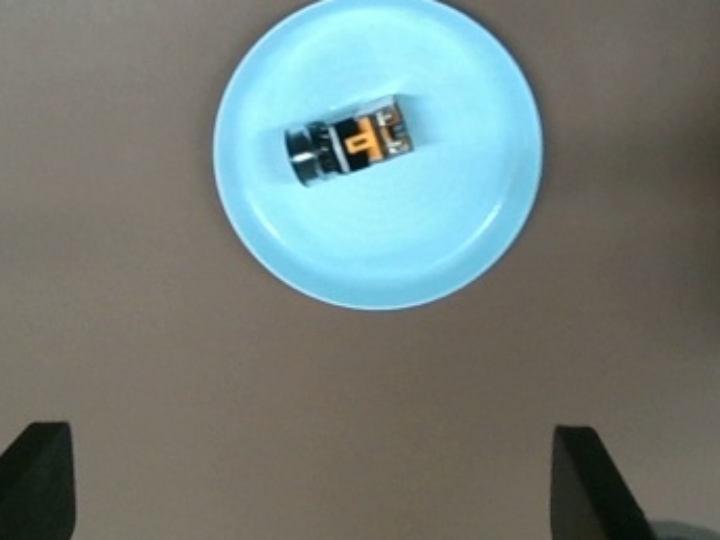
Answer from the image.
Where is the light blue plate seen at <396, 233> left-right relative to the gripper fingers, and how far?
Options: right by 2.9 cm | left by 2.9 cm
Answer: right by 2.9 cm
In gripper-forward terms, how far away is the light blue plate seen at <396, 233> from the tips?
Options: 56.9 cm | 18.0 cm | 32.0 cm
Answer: 32.0 cm
